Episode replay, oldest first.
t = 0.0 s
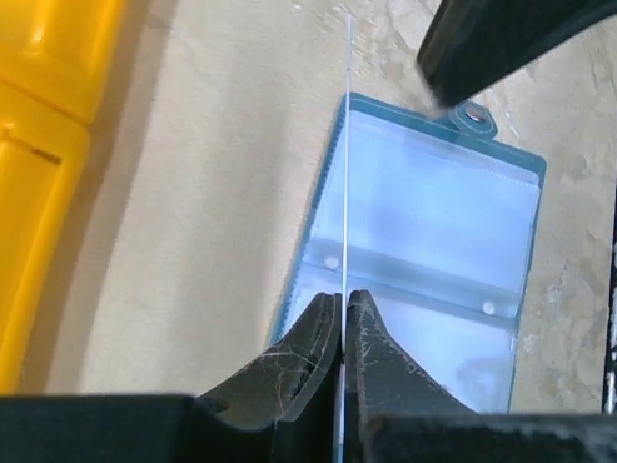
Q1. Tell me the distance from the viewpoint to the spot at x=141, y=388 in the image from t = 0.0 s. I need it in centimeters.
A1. 21.2 cm.

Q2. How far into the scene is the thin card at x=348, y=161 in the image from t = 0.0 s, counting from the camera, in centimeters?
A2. That's 23.3 cm.

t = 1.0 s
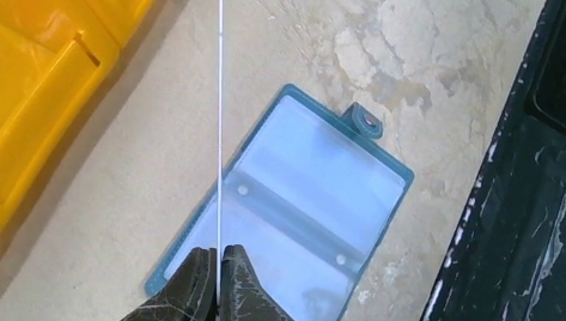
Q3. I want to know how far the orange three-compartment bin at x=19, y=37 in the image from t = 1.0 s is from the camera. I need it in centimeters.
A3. Close to 28.8 cm.

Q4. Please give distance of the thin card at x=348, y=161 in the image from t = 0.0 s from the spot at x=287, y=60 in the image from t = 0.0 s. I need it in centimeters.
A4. Roughly 5.7 cm.

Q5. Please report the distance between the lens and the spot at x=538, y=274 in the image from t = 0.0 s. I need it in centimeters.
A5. About 23.9 cm from the camera.

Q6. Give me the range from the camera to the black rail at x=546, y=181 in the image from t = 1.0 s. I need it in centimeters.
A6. Approximately 37.2 cm.

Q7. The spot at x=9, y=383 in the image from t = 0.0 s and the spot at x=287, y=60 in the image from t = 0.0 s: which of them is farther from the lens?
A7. The spot at x=287, y=60 in the image from t = 0.0 s lies farther out.

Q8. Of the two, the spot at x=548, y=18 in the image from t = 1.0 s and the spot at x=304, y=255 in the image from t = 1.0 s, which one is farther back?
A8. The spot at x=548, y=18 in the image from t = 1.0 s is deeper.

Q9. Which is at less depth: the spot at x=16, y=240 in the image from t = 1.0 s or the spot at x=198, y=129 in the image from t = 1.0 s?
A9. The spot at x=16, y=240 in the image from t = 1.0 s is in front.

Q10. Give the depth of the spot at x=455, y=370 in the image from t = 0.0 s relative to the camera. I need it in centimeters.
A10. About 21.5 cm from the camera.

